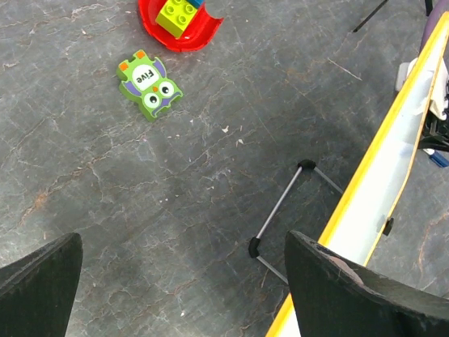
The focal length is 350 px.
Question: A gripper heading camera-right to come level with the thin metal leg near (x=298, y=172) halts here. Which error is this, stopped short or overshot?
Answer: stopped short

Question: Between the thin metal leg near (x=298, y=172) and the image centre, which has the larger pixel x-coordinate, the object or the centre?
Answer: the object

